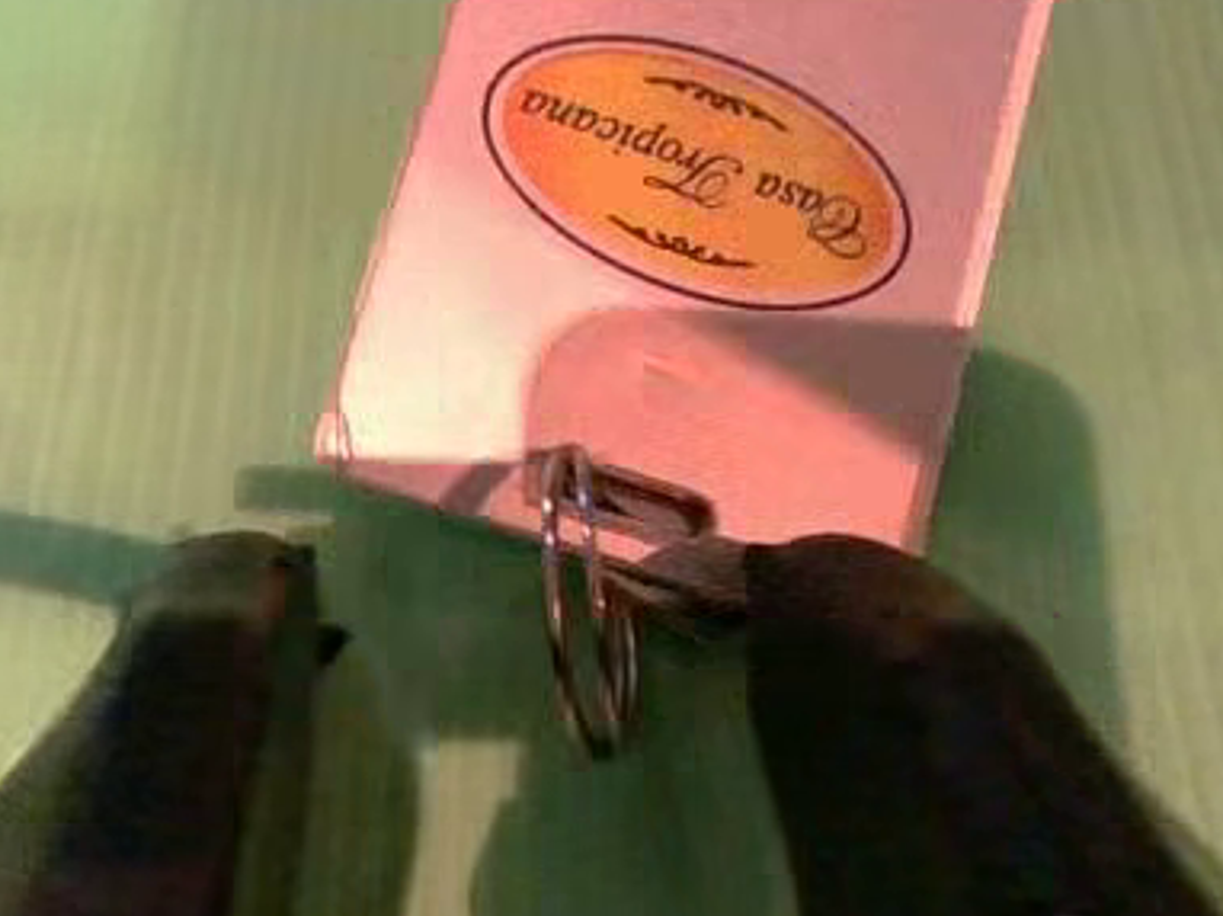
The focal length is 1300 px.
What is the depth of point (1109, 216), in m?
0.125
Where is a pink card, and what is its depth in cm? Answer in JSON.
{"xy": [683, 248], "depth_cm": 10.9}
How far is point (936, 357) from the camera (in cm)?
10.9
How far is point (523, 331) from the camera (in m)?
0.106
